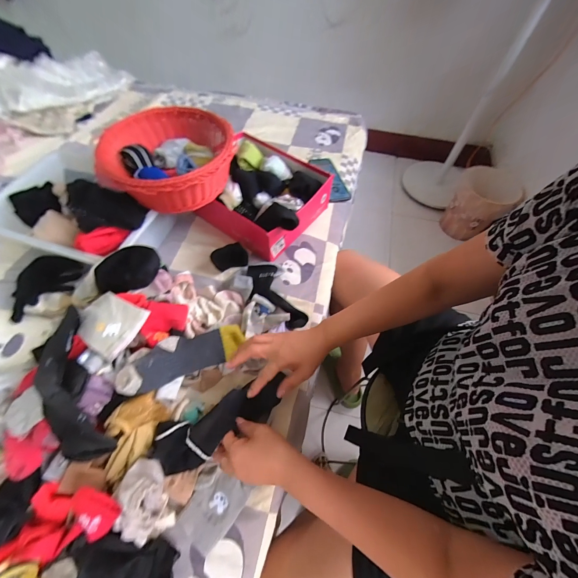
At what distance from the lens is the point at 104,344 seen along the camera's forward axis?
1.435 ft

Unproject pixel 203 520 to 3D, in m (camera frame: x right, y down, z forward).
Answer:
(-0.127, 0.344, 0.405)

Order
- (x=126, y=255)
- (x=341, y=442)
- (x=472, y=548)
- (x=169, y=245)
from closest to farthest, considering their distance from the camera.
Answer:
(x=472, y=548) → (x=126, y=255) → (x=169, y=245) → (x=341, y=442)

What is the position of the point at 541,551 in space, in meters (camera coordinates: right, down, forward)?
(0.173, 0.180, 0.187)

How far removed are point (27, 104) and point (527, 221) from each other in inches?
50.31

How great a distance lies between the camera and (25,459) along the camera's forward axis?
1.311 feet

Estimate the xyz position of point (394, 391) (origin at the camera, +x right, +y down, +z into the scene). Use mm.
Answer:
(211, 206, 549)

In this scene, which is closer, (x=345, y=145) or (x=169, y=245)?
(x=169, y=245)

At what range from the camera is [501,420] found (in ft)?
0.756

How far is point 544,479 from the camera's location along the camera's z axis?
0.614ft

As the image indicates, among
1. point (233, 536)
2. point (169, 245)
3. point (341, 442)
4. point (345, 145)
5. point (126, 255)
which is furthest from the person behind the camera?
point (345, 145)

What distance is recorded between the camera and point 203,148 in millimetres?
642

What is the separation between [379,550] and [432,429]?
0.481 feet

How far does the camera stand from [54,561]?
0.349 metres

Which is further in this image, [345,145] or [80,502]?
[345,145]

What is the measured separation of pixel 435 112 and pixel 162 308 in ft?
5.039

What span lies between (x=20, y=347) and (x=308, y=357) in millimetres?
579

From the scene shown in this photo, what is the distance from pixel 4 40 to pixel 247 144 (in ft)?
3.385

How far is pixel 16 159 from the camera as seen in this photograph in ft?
2.734

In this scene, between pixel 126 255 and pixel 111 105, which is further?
pixel 111 105

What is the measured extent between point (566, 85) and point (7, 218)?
5.890ft

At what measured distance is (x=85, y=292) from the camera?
54.1 centimetres

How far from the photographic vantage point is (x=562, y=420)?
20.3cm
